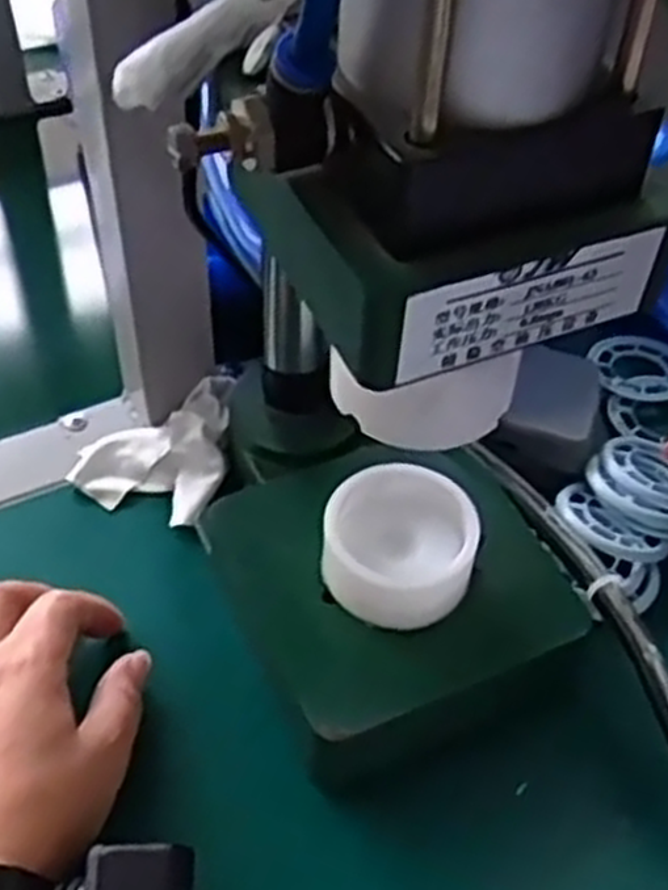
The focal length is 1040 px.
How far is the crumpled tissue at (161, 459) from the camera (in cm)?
49.6
